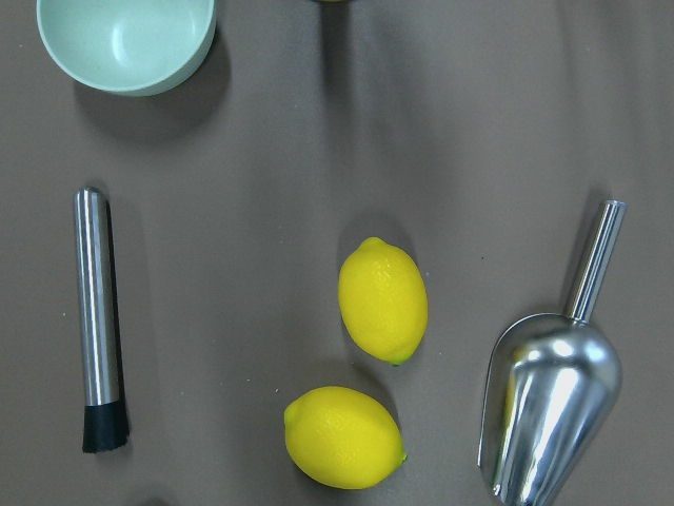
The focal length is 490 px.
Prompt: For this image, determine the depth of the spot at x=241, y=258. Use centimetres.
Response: 39.9cm

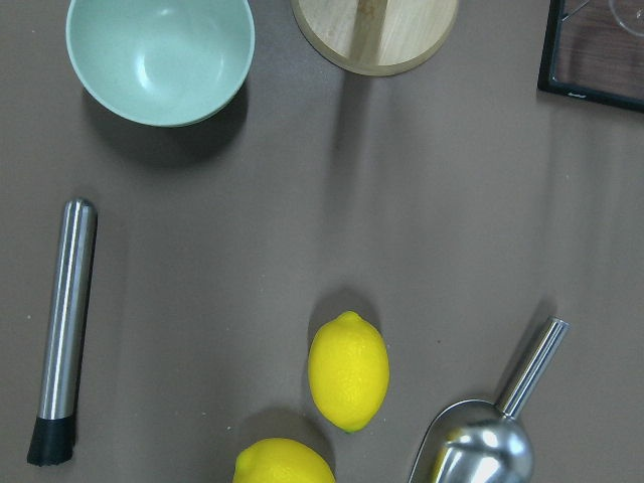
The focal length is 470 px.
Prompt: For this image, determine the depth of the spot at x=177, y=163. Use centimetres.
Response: 39.3cm

